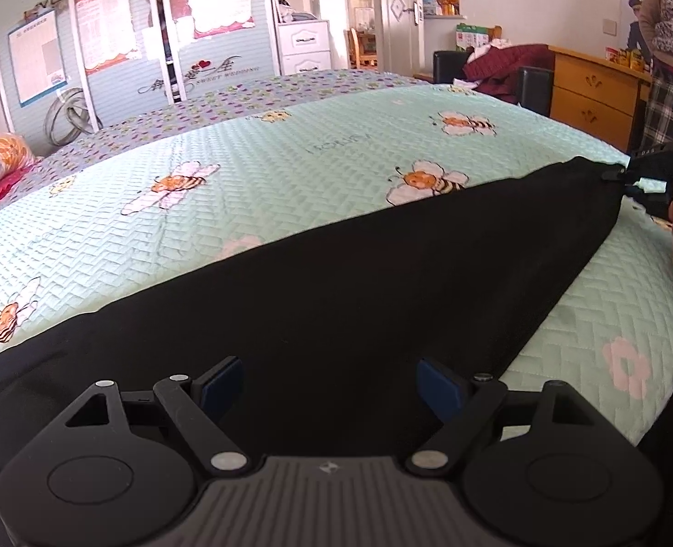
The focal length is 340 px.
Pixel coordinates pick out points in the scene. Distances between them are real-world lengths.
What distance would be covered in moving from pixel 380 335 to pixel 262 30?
244.8 centimetres

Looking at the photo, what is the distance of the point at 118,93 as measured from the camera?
1749 millimetres

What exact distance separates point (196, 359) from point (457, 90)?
3.407 ft

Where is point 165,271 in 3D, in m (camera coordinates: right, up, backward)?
(-0.169, 0.003, -0.308)

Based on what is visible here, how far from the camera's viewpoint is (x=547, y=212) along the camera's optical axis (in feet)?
1.039

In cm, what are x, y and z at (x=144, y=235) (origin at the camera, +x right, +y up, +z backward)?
(-23.6, 4.8, -36.9)

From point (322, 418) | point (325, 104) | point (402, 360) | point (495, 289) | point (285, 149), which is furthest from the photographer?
point (325, 104)

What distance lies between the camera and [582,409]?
69mm

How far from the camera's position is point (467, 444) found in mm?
64

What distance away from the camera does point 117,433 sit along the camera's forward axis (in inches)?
2.33

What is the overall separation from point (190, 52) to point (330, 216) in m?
2.247

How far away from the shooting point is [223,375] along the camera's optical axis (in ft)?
0.377

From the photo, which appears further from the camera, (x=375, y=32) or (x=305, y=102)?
(x=375, y=32)

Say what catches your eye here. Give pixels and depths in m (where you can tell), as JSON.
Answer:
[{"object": "plaid skirt", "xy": [669, 105]}, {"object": "wooden dresser", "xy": [596, 91]}, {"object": "long black garment", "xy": [335, 279], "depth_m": 0.259}, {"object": "mint quilt", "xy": [289, 160], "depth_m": 0.505}]

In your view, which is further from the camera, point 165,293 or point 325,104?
point 325,104

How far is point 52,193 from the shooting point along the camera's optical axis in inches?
23.32

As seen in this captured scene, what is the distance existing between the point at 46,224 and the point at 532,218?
762 millimetres

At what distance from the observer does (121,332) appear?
227 millimetres
